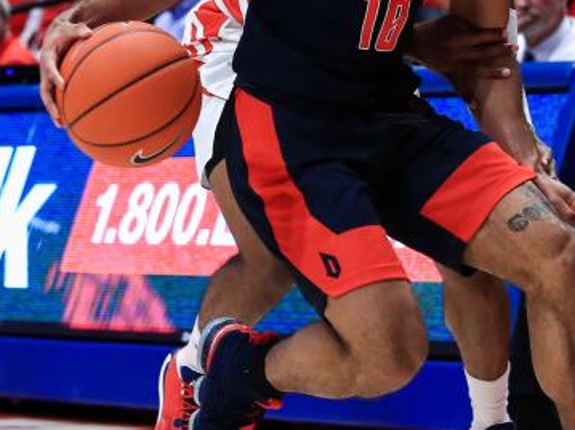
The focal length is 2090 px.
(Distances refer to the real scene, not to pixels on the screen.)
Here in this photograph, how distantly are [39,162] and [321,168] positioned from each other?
11.4ft

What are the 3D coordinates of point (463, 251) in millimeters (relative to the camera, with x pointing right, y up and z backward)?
(397, -83, -4736)

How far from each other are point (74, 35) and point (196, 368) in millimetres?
1047

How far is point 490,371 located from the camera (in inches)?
202

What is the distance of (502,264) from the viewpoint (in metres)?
4.65

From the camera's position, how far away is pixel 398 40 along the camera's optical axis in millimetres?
4872

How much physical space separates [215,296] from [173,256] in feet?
7.56

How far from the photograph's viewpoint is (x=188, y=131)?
4.87 meters

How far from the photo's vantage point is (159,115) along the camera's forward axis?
467 centimetres

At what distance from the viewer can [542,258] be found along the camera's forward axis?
15.0 feet

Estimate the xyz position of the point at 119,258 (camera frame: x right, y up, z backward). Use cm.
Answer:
(-62, -16, -772)

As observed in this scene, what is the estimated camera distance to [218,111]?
516 centimetres

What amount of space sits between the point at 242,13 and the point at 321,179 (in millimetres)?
736

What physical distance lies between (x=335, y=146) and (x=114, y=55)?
1.91 ft

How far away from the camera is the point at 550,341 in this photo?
4.62m

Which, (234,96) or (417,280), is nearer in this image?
(234,96)

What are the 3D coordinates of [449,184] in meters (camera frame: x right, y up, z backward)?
(0.36, 0.07, -4.72)

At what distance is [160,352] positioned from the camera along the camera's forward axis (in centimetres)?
759

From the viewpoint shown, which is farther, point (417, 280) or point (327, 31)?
point (417, 280)

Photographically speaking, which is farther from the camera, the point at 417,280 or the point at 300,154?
the point at 417,280

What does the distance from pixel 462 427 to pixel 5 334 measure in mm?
2182
